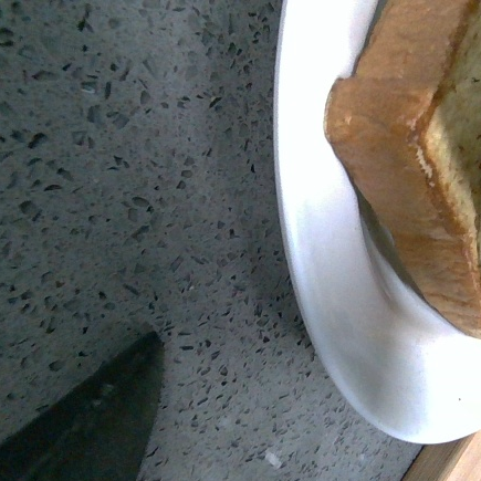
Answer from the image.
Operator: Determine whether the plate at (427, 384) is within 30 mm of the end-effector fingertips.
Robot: no
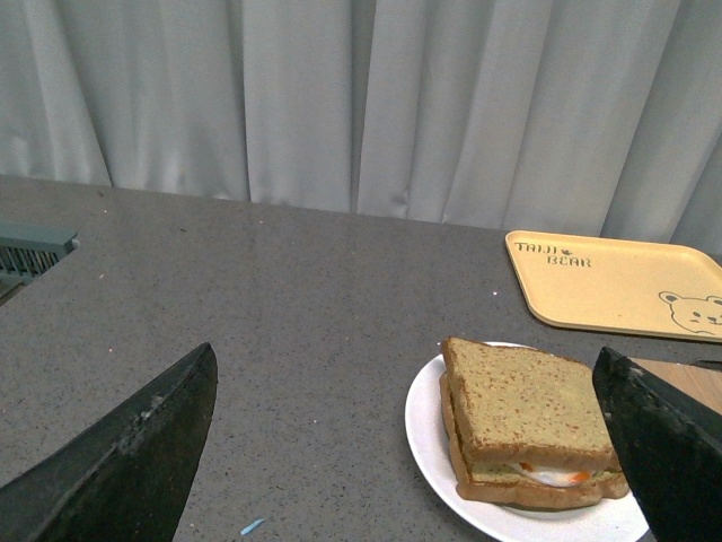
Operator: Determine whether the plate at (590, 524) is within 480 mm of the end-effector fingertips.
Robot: yes
